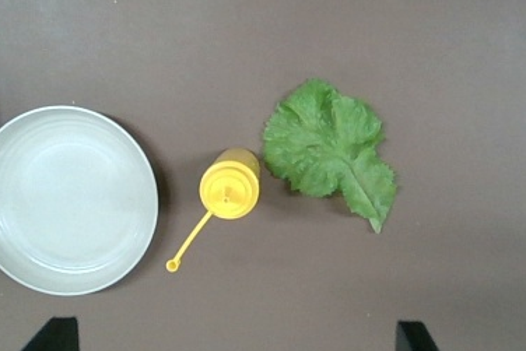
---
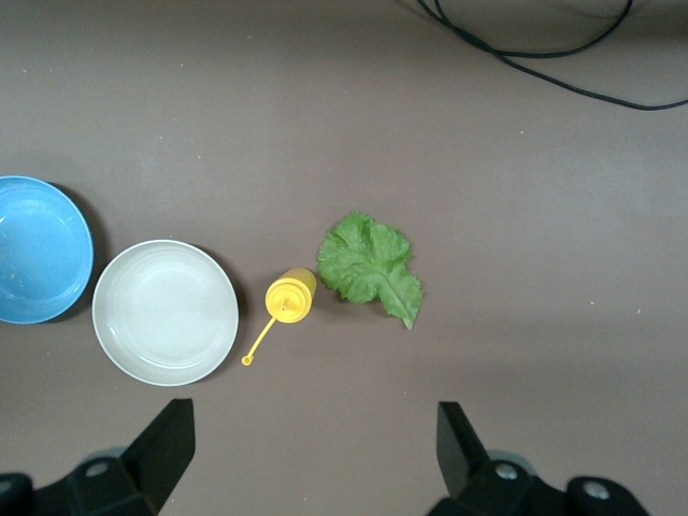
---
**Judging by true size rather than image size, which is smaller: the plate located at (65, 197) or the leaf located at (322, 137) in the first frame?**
leaf

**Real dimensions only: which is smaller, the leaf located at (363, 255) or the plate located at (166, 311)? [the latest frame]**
leaf

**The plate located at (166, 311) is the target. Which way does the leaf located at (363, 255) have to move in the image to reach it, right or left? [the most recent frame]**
left

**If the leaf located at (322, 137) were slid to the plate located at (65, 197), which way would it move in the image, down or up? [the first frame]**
down

